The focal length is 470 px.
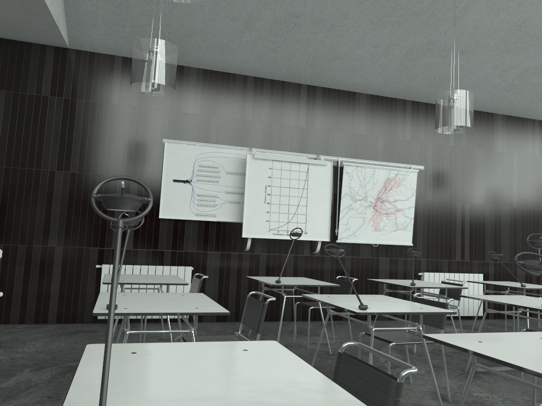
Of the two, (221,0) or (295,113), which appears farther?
(295,113)

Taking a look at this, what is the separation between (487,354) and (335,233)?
15.5ft

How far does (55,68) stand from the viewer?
18.3 feet

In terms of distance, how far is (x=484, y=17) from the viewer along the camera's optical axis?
217 inches

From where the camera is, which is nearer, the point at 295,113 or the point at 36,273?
the point at 36,273

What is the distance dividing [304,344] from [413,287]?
1264 mm

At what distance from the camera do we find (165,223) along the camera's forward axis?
19.0ft

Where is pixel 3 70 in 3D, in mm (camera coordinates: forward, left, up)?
(5414, 3086, 1535)

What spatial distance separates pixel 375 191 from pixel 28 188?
14.4 feet

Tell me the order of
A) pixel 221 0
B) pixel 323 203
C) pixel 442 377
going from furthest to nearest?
1. pixel 323 203
2. pixel 221 0
3. pixel 442 377

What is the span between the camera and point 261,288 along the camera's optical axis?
20.1 ft

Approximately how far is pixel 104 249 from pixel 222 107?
7.66ft

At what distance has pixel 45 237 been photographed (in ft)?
17.6

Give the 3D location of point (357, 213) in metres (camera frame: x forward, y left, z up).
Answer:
(6.49, -1.20, -0.14)

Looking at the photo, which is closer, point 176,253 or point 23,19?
point 23,19

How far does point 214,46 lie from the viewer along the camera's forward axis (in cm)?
577

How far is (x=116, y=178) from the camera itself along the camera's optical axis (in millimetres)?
1215

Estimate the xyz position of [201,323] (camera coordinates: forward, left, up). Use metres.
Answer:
(5.80, 0.85, -1.49)

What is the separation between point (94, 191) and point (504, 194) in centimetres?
751

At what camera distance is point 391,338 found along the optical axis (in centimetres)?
329

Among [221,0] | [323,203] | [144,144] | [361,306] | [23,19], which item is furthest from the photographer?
[323,203]

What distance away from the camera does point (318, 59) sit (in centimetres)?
609

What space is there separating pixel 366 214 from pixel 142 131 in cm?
319
